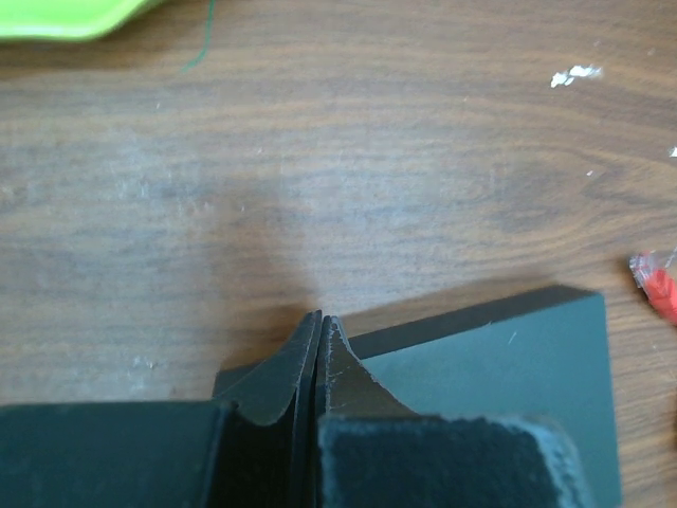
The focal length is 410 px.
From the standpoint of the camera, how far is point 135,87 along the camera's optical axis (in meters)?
0.14

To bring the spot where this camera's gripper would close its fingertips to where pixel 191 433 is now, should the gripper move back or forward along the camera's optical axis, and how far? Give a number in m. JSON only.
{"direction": "back", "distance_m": 0.116}

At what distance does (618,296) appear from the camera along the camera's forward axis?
20.2 cm

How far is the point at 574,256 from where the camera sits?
194mm

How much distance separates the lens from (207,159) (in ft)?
0.50

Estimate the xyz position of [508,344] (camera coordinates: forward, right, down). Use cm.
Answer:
(15.9, 6.3, 3.4)

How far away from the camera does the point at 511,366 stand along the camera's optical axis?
160 millimetres

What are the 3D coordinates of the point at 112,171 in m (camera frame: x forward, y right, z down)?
(0.145, -0.083, -0.030)

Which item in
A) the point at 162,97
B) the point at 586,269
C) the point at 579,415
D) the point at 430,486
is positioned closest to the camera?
the point at 430,486

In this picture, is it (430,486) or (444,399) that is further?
(444,399)

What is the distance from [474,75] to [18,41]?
166 mm

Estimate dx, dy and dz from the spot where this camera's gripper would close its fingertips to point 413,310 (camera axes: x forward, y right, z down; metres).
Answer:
(0.029, 0.037, -0.002)

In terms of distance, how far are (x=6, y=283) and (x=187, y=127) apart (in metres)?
0.08

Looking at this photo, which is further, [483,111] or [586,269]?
[586,269]

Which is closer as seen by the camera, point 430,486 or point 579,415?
point 430,486

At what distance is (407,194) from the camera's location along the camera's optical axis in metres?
0.17

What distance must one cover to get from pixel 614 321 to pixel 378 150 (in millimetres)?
146

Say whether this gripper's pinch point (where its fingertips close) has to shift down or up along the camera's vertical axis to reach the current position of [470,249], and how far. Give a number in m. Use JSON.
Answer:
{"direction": "up", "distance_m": 0.028}

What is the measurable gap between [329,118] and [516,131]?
0.08 m

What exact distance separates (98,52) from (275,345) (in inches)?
4.82

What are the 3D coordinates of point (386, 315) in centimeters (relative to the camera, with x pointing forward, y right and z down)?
(17.4, 1.7, 2.5)

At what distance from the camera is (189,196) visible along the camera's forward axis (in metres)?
0.15

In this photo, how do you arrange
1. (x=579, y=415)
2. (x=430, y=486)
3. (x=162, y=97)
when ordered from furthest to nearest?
1. (x=579, y=415)
2. (x=162, y=97)
3. (x=430, y=486)

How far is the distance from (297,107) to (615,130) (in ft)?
0.49

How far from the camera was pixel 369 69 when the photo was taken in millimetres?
162

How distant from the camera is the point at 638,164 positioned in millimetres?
196

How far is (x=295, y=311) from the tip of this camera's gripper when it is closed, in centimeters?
2.1
